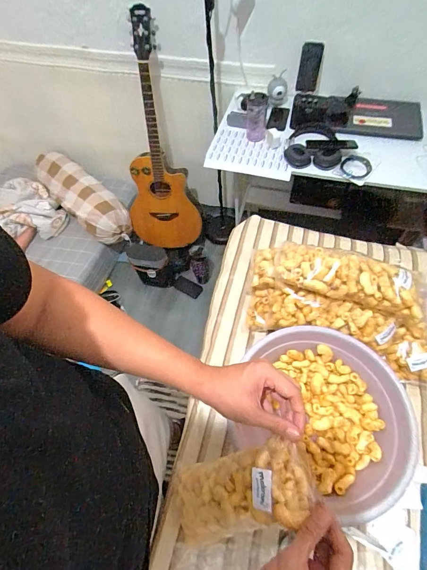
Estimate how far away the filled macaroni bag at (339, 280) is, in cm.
58.9
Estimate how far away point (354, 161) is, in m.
0.998
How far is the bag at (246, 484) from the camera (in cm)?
45.4
